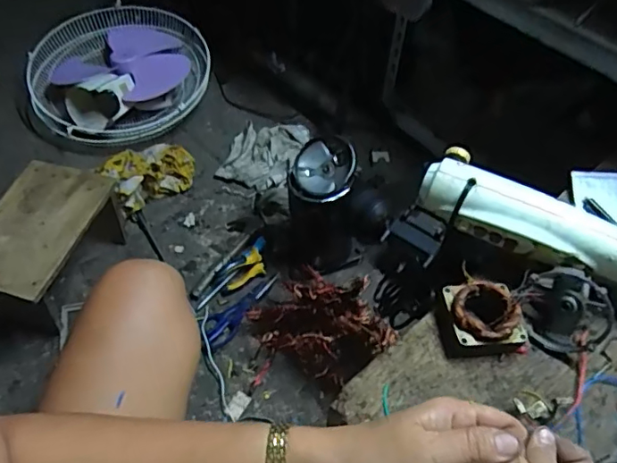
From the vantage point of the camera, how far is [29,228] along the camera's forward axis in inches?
35.10

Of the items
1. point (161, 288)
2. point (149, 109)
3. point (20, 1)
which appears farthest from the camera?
point (20, 1)

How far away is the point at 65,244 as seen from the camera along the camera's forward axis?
0.873 meters

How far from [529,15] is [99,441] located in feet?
2.973

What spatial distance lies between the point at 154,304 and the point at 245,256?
477mm

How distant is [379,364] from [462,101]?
74.8 centimetres

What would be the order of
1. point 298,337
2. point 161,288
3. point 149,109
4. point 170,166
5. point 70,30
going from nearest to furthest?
1. point 161,288
2. point 298,337
3. point 170,166
4. point 149,109
5. point 70,30

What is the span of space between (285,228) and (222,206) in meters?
0.181

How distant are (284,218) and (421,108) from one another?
16.09 inches

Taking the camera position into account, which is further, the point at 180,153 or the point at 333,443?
the point at 180,153

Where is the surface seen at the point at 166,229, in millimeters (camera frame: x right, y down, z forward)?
(-302, -4, 1120)

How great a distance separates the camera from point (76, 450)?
13.31 inches

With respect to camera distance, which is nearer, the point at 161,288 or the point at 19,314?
the point at 161,288

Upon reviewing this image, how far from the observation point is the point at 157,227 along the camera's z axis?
43.92 inches

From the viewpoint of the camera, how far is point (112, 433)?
350 millimetres

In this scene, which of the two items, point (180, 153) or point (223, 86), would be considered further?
point (223, 86)

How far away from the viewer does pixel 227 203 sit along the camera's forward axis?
1185mm

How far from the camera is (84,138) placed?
1.216 m

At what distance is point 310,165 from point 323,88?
1.407 ft

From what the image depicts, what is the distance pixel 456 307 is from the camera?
0.606 metres

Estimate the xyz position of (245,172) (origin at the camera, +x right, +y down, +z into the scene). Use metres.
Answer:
(-0.152, -0.136, 1.256)

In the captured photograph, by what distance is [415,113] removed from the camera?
127.1 centimetres

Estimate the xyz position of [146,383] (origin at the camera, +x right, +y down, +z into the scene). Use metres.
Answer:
(-0.174, 0.162, 0.561)
